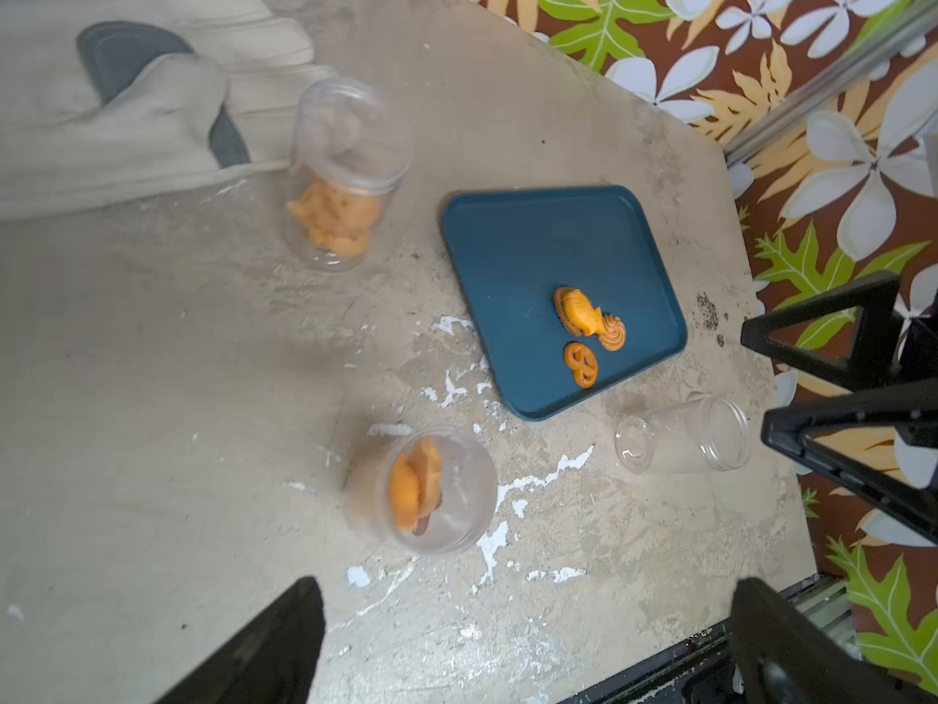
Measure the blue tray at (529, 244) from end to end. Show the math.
Physical span ≈ 22.2 cm
Edge pixels: (533, 191), (603, 389)
Apparent span = √((603 − 533)² + (389 − 191)²) = 210 px
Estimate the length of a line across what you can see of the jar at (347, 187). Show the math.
Physical span ≈ 12.9 cm
Edge pixels: (337, 271), (361, 82)
Apparent span = √((361 − 337)² + (271 − 82)²) = 191 px
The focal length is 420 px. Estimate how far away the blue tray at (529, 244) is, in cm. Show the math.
Depth = focal length × physical span / apparent span = 420 × 22.2 / 210 = 44.4 cm
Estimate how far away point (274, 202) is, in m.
0.32
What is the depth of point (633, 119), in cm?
63.4
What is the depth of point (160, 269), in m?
0.27
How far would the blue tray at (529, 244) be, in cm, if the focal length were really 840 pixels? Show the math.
Depth = focal length × physical span / apparent span = 840 × 22.2 / 210 = 88.8 cm
